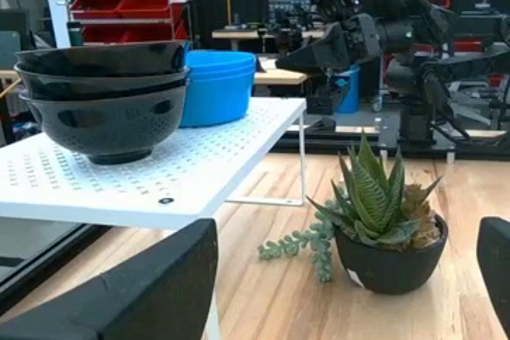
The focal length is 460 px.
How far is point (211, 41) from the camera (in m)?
4.727
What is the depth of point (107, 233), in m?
0.560
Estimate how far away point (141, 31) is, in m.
4.321
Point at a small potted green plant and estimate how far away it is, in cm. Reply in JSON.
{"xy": [387, 229], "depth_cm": 37.8}
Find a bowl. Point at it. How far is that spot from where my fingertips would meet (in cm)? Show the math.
Where the fingertips would meet: pixel (353, 243), depth ≈ 11.0 cm
Bowl: pixel (108, 129), depth ≈ 30.5 cm
Ahead = object depth − fingertip depth = 30.5 − 11.0 = 19.5 cm
Right of the fingertips ≈ -14.6 cm
Down from the fingertips ≈ -4.2 cm
Total distance = √(ahead² + right² + down²) = √(19.5² + (-14.6)² + (-4.2)²) = 24.7 cm
